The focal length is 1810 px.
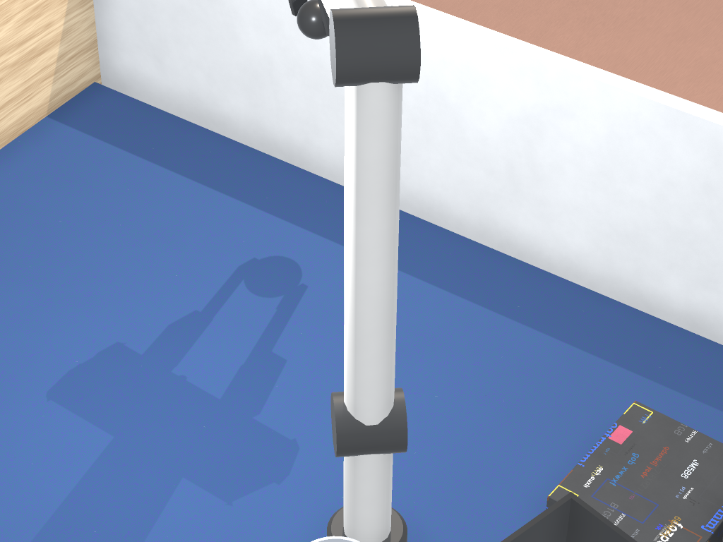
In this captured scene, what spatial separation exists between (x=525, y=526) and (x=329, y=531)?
20.4 centimetres

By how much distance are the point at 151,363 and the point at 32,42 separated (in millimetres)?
481

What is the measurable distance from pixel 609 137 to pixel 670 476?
14.65 inches

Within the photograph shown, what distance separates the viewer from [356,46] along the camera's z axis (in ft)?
4.28

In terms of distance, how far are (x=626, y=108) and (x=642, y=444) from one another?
347 millimetres

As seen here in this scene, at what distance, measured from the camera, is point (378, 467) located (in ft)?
5.21

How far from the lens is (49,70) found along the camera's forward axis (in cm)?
219.4

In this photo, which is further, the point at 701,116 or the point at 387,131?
the point at 701,116

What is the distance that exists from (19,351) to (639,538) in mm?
678

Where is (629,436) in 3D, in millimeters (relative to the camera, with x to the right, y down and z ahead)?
(259, 160, 1750)

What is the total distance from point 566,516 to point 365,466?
183mm

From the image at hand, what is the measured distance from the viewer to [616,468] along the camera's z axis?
5.635 feet

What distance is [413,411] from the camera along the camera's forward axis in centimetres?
183.6

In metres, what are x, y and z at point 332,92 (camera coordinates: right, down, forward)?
(-0.033, -0.205, 2.075)

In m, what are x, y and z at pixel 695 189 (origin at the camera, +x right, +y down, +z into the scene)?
(0.341, -0.083, 1.849)

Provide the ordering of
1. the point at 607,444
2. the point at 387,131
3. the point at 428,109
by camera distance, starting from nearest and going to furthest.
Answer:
the point at 387,131 < the point at 607,444 < the point at 428,109

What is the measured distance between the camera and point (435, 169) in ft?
6.72

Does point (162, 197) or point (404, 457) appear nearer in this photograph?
point (404, 457)

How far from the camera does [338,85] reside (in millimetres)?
1327

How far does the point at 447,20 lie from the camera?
192.9 centimetres

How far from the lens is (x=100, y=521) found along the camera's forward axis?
171.9 cm

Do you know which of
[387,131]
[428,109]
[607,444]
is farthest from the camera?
[428,109]

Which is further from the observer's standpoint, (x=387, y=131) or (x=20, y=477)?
(x=20, y=477)
